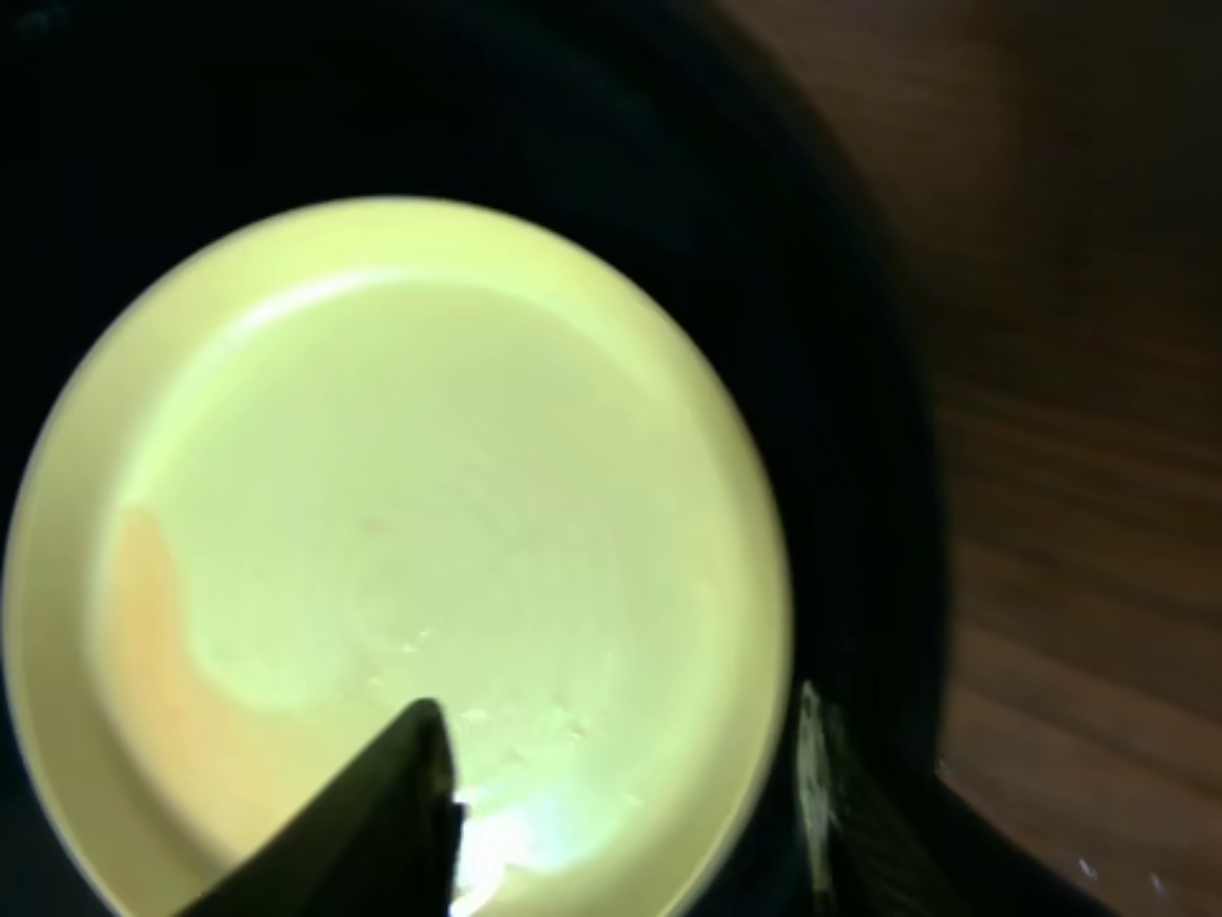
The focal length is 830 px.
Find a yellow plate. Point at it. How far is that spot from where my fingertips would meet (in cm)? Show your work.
Where the fingertips would meet: at (599, 758), depth ≈ 9.5 cm
Yellow plate: at (395, 487), depth ≈ 20.4 cm
Ahead = object depth − fingertip depth = 20.4 − 9.5 = 10.9 cm
Right of the fingertips ≈ -5.0 cm
Down from the fingertips ≈ -2.7 cm
Total distance = √(ahead² + right² + down²) = √(10.9² + (-5.0)² + (-2.7)²) = 12.3 cm
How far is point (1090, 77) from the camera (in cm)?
19.3
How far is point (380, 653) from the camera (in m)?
0.203
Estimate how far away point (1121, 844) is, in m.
0.178
